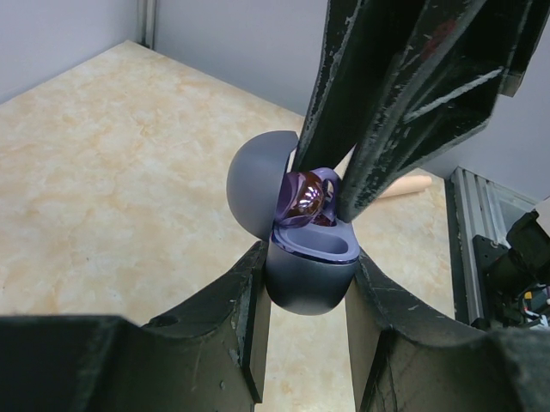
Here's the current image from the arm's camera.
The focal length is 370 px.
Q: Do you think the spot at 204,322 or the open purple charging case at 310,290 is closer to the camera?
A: the spot at 204,322
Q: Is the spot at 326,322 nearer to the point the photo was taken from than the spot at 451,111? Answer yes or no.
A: no
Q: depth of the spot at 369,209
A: 61.2 centimetres
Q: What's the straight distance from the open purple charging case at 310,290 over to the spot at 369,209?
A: 52.9 centimetres
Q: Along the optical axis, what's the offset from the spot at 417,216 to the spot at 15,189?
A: -17.5 centimetres
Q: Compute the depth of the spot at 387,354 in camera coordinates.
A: 7.0 centimetres
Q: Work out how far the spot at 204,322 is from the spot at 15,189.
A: 48.3 centimetres
